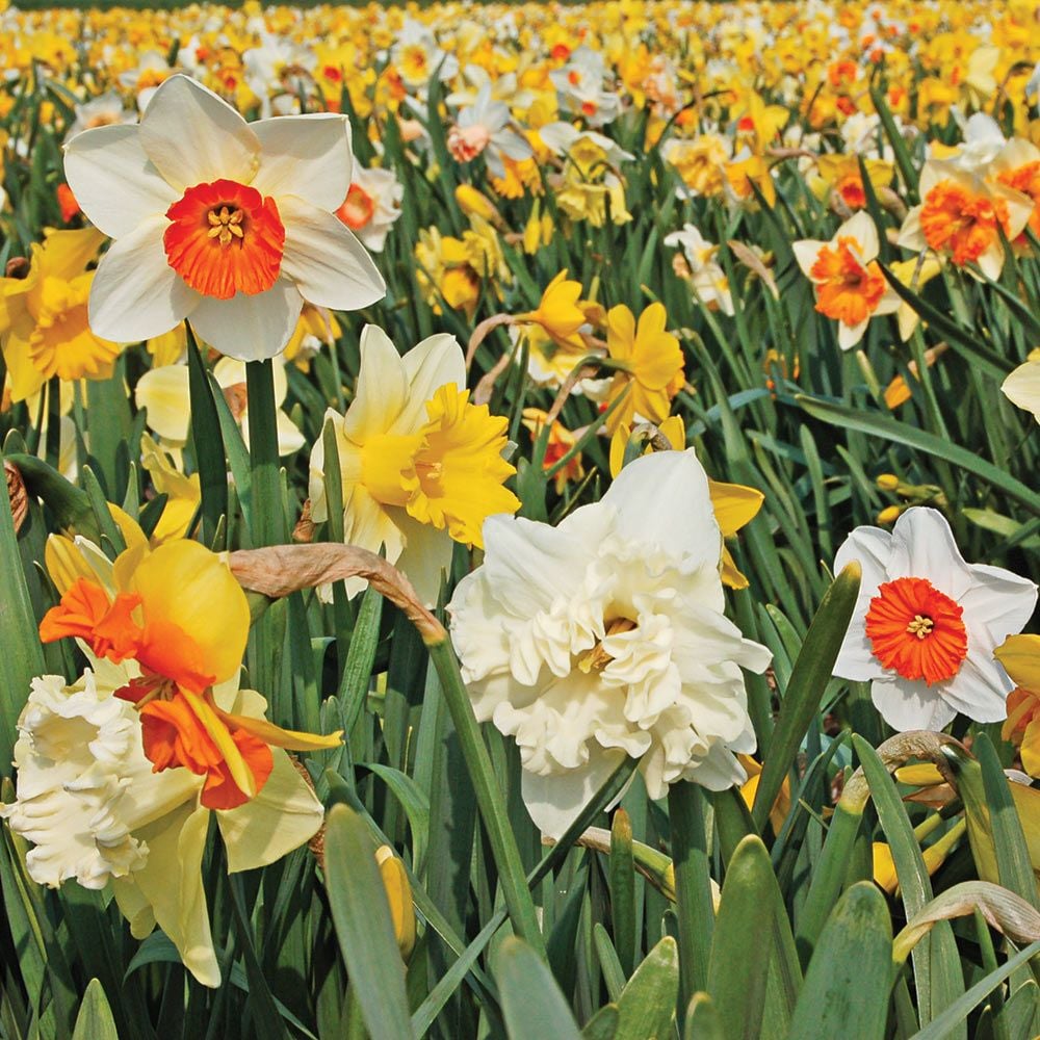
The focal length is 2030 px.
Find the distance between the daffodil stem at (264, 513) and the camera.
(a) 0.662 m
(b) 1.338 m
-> (a)
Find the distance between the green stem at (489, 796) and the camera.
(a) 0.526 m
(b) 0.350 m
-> (a)
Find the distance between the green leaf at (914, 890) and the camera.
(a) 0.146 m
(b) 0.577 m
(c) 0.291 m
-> (b)
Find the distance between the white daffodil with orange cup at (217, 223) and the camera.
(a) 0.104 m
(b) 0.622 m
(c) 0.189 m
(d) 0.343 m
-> (b)
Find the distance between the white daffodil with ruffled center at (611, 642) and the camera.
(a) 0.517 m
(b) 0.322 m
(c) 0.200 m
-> (a)
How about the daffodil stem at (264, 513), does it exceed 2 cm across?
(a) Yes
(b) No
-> (b)
